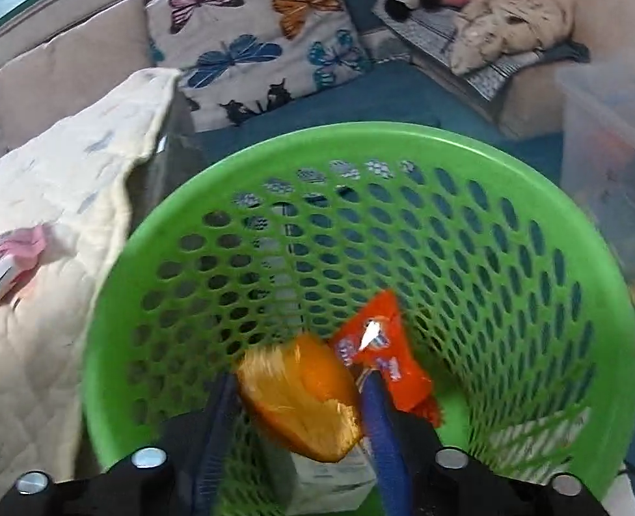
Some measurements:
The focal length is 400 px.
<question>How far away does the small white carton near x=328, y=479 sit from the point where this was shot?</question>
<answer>Estimated at 25.7 centimeters.</answer>
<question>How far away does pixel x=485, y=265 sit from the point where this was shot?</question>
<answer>Estimated at 26.0 centimeters.</answer>
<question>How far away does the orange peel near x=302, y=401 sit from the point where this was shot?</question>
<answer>Estimated at 12.2 centimeters.</answer>
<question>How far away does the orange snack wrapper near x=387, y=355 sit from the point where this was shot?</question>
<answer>Estimated at 32.8 centimeters.</answer>
